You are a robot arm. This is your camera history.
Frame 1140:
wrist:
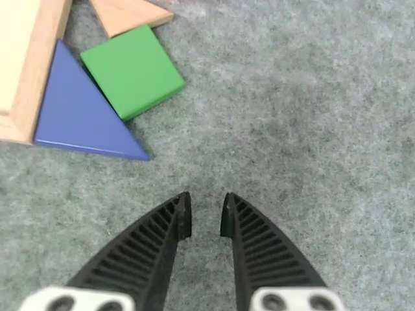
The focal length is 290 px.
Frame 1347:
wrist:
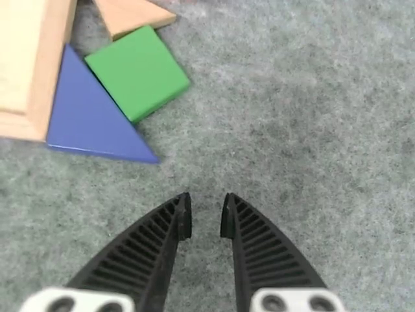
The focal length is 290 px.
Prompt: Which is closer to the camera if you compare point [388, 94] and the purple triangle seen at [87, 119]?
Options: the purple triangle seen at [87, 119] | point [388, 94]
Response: the purple triangle seen at [87, 119]

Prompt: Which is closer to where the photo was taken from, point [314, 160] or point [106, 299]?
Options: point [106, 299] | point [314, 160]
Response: point [106, 299]

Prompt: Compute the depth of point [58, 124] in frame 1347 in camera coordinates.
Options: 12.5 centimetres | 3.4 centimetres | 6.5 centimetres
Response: 12.5 centimetres

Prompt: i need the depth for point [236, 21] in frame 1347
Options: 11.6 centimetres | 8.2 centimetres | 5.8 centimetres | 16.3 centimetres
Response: 16.3 centimetres

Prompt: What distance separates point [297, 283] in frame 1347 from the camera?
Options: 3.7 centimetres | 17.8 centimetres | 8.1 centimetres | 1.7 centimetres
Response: 8.1 centimetres

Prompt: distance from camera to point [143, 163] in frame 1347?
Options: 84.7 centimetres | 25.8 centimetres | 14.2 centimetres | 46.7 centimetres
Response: 14.2 centimetres

